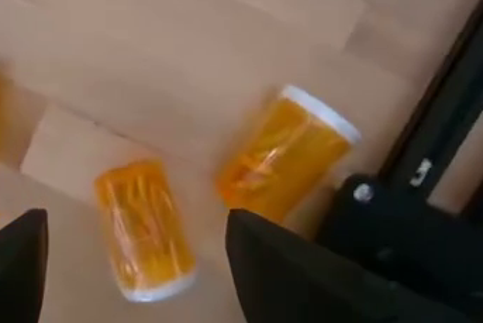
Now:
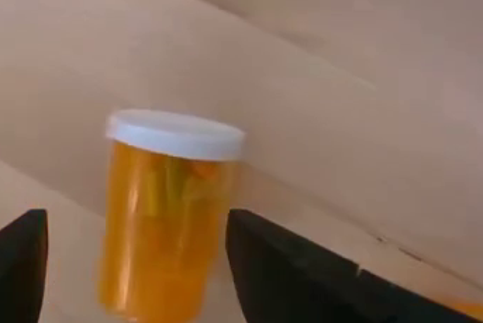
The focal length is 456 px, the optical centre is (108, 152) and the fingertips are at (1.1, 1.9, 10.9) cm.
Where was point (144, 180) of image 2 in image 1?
out of view
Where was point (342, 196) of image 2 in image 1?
[69, 98]
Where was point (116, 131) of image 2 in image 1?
out of view
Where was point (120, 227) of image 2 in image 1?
out of view
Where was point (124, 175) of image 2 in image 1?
out of view
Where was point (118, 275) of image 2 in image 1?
out of view
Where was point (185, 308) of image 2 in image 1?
out of view
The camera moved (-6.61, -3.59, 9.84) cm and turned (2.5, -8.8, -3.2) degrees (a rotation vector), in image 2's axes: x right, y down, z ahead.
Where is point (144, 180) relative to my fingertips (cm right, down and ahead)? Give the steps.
In image 1: out of view, so can't triangulate
Depth by eye ≈ 14.3 cm
Right of the camera = (x - centre x) · depth / focal length = (144 - 108) · 14.3 / 456 = 1.1 cm
Down from the camera = (y - centre y) · depth / focal length = (180 - 152) · 14.3 / 456 = 0.9 cm
From the fingertips = (right, down, depth) - fingertips = (1.1, 0.9, 14.3) - (1.1, 1.9, 10.9) = (0.0, -1.0, 3.4) cm
Between the fingers? no
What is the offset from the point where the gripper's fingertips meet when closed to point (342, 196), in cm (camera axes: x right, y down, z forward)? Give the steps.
In image 1: (69, 98)
Lens distortion: small
With the camera's turn undone = (69, 98) rotated by (-2.5, 8.8, 3.2) degrees = (142, 118)
Shift in x = 142 - 342 = -200 px
Pixels from centre = 142 - 108 = 34 px
Depth = (focal length · move right - pixels from centre · move ahead) / shift = (456 · (-6.61) - 34 · 9.84) / (-200) = (-3014.16 - 334.56) / (-200) = -3348.72 / (-200) = 16.7 cm
Right of the camera = (x - centre x) · depth / focal length = (342 - 108) · 16.7 / 456 = 8.6 cm
Down from the camera = (y - centre y) · depth / focal length = (196 - 152) · 16.7 / 456 = 1.6 cm
From the fingertips = (right, down, depth) - fingertips = (8.6, 1.6, 16.7) - (1.1, 1.9, 10.9) = (7.5, -0.3, 5.8) cm
Between the fingers? no
